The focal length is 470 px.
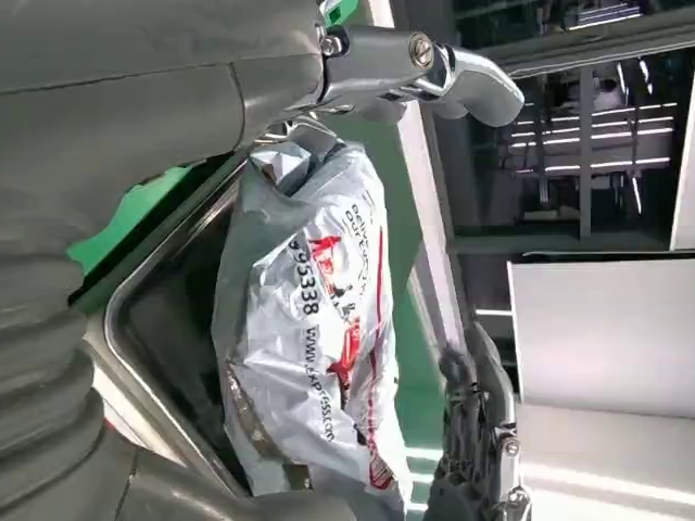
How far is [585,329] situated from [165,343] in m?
2.59

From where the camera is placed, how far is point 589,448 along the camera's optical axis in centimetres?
242.7

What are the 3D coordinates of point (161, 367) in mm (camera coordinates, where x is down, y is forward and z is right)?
(49, 209, -84)

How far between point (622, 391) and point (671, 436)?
292 millimetres

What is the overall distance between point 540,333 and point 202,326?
258.7 cm

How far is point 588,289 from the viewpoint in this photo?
2.33m

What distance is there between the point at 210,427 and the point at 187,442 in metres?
0.01

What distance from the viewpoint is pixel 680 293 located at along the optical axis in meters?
2.16

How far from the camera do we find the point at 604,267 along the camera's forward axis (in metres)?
2.26

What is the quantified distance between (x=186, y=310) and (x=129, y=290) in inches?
1.35

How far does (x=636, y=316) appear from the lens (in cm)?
228.2

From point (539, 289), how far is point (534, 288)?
0.072 feet

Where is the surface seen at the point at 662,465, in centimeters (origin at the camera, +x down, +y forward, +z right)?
(99.3, 224.3, 152.9)

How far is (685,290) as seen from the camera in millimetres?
2148

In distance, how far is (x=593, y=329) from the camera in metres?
2.40

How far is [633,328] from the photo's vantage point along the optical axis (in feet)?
7.58

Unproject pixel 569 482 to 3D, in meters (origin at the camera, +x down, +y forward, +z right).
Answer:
(1.122, 2.336, 1.121)

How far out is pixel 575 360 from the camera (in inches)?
98.91
